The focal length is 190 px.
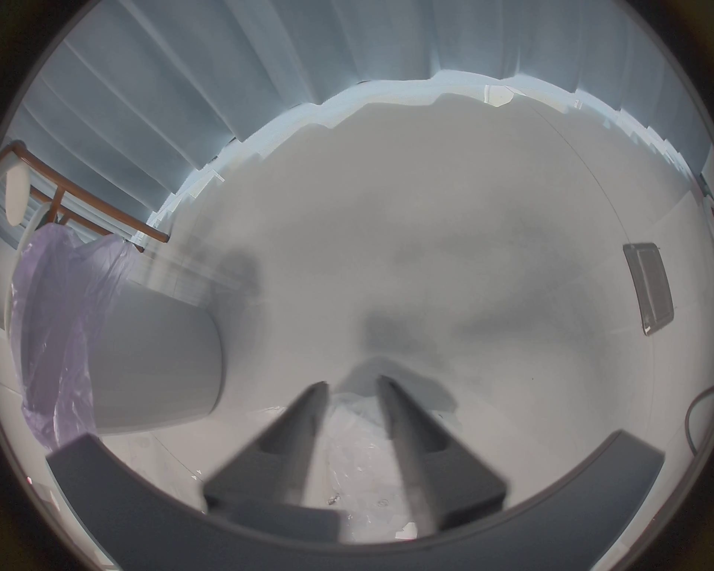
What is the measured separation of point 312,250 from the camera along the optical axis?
23.3 centimetres

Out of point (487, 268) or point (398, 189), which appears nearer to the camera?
point (487, 268)

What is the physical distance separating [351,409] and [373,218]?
206 millimetres

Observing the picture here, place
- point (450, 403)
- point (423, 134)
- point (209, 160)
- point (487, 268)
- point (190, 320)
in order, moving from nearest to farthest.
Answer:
point (450, 403)
point (487, 268)
point (190, 320)
point (423, 134)
point (209, 160)

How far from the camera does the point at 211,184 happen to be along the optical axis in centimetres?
45.1

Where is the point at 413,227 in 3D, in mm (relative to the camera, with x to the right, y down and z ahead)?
(62, -65, 200)

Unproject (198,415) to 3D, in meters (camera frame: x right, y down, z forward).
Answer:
(-0.214, 0.173, 0.182)

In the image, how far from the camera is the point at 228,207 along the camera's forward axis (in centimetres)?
35.3

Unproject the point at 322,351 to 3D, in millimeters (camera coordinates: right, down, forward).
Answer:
(-35, 65, 189)

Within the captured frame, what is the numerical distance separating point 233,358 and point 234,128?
0.518 metres

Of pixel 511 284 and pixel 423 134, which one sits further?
pixel 423 134

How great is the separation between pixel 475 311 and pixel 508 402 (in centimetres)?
8.8

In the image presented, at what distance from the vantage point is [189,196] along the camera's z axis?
0.500m

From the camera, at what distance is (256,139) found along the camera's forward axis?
1.304 ft

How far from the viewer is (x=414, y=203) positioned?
8.23 inches

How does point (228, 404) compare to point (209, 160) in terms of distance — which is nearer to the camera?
point (228, 404)

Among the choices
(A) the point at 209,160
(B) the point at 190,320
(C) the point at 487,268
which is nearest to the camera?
(C) the point at 487,268

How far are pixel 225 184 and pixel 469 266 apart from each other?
1.858ft

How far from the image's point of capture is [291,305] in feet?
0.716

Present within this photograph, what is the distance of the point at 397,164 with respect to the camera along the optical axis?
0.238 m

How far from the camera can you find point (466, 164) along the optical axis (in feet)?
0.671

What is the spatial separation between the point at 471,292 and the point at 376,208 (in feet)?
0.471

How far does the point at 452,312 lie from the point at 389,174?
19.4 cm
